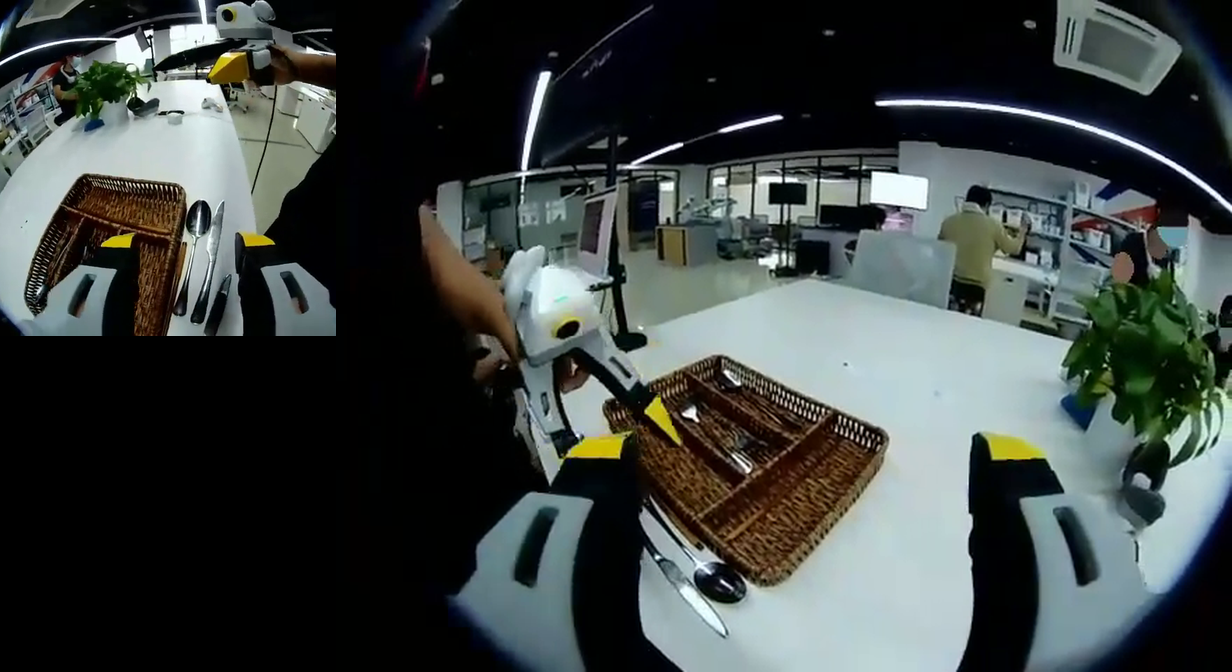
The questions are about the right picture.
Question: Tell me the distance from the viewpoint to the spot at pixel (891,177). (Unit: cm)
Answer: 274.7

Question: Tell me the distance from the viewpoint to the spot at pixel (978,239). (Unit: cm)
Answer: 184.5

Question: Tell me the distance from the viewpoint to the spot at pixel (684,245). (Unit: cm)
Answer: 481.7

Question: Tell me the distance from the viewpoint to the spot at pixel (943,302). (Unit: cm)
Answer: 109.8

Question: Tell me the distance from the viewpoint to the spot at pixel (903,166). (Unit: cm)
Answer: 462.1

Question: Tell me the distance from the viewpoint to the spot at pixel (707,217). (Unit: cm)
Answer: 540.9

